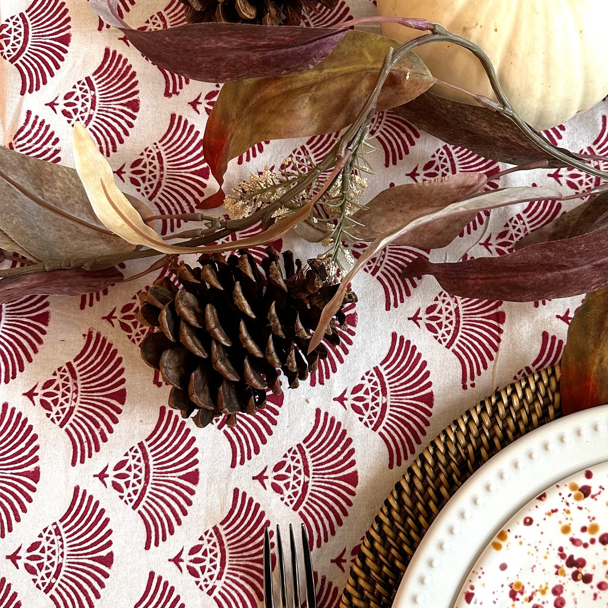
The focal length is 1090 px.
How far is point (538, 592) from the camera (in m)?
0.493
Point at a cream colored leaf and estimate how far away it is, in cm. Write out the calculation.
Pixel: (110, 195)
Edges: (71, 136), (166, 254)
Span in pixels = sqrt((166 - 71)^2 + (254 - 136)^2) = 151 px
True span: about 5.9 cm
Distance = focal length * true span / span in pixels = 1090 * 5.9 / 151 = 42.6 cm
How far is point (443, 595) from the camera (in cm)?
48.8
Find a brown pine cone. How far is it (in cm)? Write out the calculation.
Pixel: (235, 331)
Edges: (150, 365), (352, 294)
Span in pixels = sqrt((352 - 150)^2 + (365 - 294)^2) = 214 px
True span: about 9.8 cm
Distance = focal length * true span / span in pixels = 1090 * 9.8 / 214 = 49.9 cm
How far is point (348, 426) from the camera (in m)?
0.538
